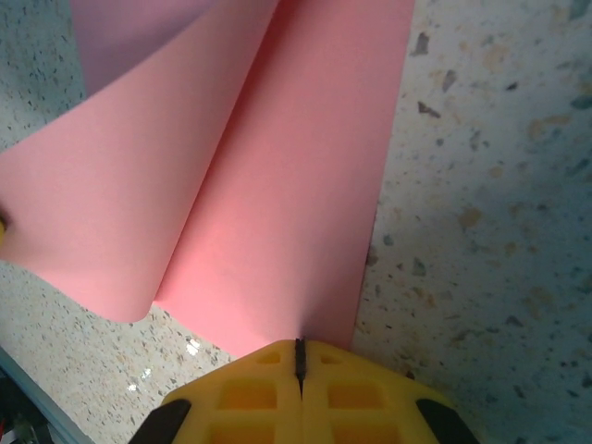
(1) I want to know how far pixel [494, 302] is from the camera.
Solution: 6.3 cm
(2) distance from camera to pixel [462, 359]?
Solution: 7.0 cm
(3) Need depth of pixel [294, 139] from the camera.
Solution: 7.5 cm
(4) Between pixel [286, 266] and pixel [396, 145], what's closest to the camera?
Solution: pixel [396, 145]
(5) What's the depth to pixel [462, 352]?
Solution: 6.9 cm
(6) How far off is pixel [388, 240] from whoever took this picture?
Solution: 7.1 cm
